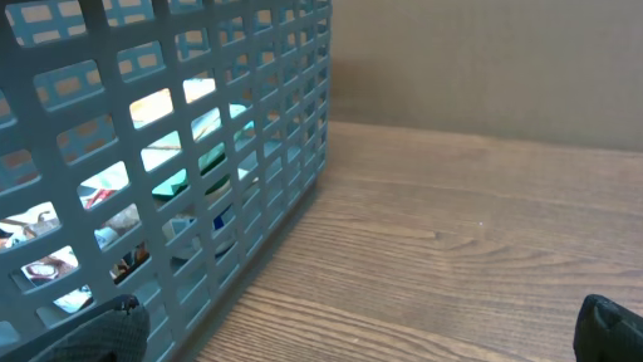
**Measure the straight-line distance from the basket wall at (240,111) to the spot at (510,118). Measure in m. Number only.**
0.464

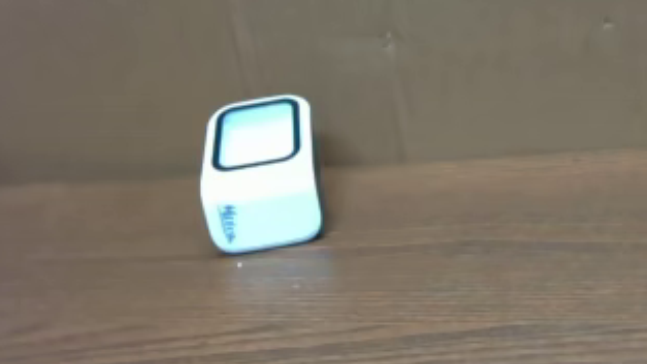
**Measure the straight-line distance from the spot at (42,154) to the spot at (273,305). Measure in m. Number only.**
0.446

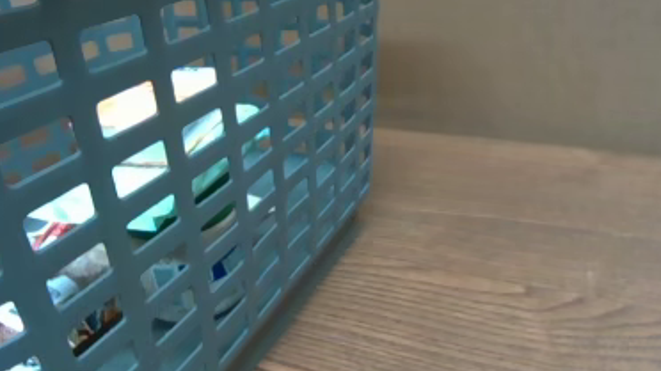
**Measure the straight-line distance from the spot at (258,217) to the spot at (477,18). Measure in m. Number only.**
0.388

